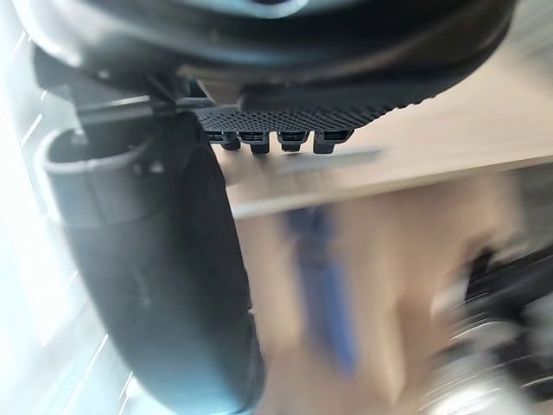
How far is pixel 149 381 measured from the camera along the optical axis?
67 mm

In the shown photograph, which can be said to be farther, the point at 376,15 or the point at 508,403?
the point at 508,403

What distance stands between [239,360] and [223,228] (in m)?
0.041

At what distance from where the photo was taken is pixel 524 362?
0.213m

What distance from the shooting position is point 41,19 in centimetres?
4.2

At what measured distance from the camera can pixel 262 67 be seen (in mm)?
49

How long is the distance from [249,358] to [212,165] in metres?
0.060

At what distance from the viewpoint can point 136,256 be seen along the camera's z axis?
5.1 centimetres

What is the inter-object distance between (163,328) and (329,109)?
67mm

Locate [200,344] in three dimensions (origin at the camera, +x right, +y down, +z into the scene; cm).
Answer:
(-2.0, 3.4, 6.6)

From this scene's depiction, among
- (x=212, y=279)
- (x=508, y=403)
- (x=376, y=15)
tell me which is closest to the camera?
(x=376, y=15)

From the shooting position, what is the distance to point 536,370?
0.204 metres

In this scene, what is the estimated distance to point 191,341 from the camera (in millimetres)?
64

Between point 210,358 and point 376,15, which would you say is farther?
point 210,358

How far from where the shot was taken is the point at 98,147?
4.5 centimetres

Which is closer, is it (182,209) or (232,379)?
(182,209)

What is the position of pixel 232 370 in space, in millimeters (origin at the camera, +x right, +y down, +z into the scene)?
(-14, 46, 75)

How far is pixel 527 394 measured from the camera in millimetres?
187

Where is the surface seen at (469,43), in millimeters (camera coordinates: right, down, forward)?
(37, -32, 51)

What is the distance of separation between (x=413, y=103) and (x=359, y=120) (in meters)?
0.015

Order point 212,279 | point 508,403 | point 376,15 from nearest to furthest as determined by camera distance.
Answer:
point 376,15 → point 212,279 → point 508,403

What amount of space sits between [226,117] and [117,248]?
45 mm
